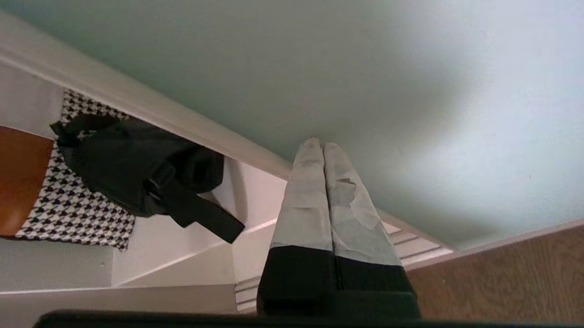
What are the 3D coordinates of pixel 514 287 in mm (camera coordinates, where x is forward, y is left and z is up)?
(706, -541, -301)

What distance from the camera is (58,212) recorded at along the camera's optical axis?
626 millimetres

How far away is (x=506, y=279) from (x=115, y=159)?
3.054 feet

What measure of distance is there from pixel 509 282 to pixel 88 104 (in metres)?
1.124

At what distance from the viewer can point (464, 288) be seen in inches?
30.14

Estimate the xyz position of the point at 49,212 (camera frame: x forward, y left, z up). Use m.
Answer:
(0.617, 0.513, -0.103)

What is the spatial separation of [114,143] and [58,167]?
0.168m

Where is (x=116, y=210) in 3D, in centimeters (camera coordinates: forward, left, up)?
(70.9, 42.6, -11.2)

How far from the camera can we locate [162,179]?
0.462 metres

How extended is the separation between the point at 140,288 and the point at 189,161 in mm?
512

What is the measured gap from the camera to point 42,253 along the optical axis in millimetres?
657

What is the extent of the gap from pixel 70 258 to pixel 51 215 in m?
0.139

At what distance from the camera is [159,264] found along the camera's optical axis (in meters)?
0.658

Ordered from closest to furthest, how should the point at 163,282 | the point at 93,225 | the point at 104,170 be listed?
the point at 104,170 < the point at 93,225 < the point at 163,282

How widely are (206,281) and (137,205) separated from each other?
57.5 centimetres

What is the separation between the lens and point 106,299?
0.745 meters

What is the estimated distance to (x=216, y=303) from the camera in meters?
0.986

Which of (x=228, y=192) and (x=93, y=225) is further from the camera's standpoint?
(x=93, y=225)

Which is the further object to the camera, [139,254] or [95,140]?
[139,254]

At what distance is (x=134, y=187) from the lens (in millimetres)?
495

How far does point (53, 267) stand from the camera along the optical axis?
66.6 centimetres

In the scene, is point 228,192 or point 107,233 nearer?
point 228,192

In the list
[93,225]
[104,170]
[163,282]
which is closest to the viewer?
[104,170]
